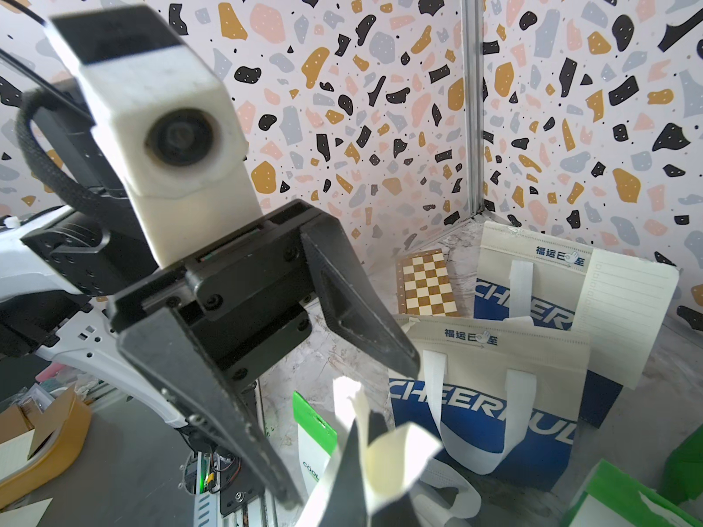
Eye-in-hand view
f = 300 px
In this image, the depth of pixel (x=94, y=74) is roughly 3 in.
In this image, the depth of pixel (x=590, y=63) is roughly 18 in.
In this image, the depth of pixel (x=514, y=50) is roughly 23 in.
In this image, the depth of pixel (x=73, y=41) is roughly 3 in.
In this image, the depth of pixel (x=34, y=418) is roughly 25 in.
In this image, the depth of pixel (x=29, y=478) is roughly 23 in.
